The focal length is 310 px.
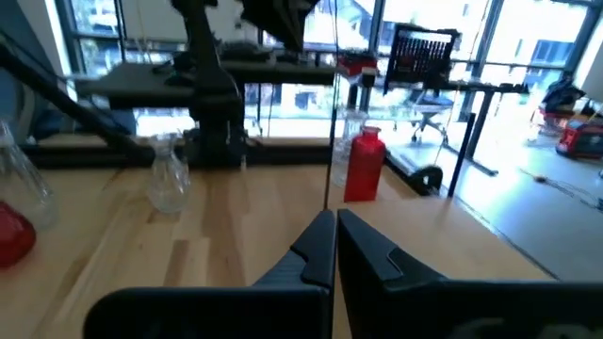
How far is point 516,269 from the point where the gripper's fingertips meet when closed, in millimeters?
323

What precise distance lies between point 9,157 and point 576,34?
5.48 metres

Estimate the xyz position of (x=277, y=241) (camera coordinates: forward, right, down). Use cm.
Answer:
(41.4, -4.1, 9.7)

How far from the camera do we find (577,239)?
203.3 cm

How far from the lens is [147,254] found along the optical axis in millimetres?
369

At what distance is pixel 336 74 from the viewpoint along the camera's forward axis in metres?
1.01

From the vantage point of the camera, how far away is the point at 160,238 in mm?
398

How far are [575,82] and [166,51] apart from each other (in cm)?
512.0

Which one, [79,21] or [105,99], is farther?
[79,21]

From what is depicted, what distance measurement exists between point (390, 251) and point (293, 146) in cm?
64.3

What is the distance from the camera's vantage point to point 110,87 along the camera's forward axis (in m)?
0.88

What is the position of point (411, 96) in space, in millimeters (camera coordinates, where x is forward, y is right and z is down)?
(3552, 1202, -851)

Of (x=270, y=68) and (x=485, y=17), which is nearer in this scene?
(x=270, y=68)

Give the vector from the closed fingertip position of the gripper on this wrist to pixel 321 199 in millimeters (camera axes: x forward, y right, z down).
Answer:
(419, 14, 32)

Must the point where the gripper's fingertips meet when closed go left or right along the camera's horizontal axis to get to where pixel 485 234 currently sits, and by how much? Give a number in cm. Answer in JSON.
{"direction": "right", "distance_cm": 21.5}

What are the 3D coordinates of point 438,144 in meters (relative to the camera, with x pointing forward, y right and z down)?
(3.569, 1.527, -0.295)

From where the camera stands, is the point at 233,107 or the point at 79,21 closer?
the point at 233,107

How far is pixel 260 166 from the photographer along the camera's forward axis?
24.76 inches

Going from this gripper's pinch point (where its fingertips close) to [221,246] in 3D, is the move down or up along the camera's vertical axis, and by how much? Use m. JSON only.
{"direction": "down", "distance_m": 0.080}

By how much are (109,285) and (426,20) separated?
4021 mm

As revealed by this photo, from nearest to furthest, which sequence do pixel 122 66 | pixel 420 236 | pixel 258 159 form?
pixel 420 236 → pixel 258 159 → pixel 122 66

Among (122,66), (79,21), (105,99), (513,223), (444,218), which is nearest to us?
(444,218)

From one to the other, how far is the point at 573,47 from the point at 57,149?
5447 mm

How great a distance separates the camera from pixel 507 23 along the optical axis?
12.161 ft

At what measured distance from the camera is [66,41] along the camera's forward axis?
3.00m

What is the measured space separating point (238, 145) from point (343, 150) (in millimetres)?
216

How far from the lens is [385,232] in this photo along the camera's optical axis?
1.231ft
